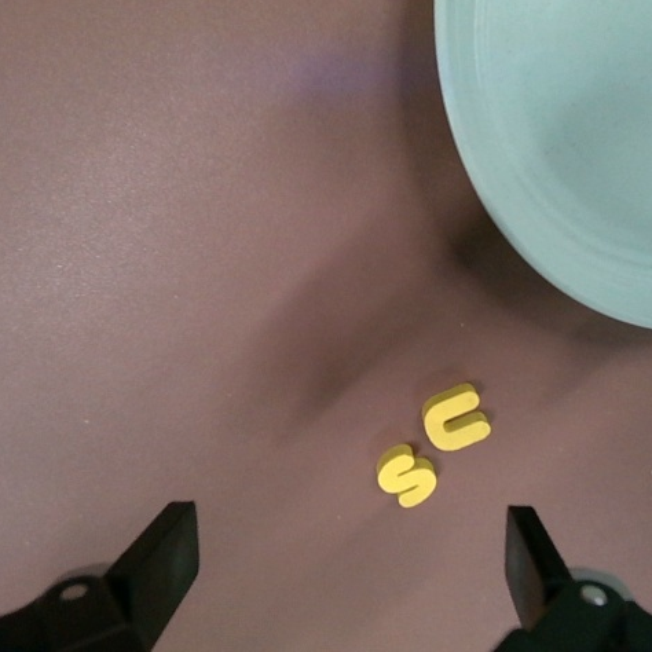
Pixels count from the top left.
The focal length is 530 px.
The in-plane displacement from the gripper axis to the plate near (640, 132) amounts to 0.097 meters to the right and 0.123 meters up.
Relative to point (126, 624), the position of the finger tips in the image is higher.
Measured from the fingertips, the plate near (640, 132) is 0.160 meters away.
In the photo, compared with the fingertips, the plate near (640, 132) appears higher.
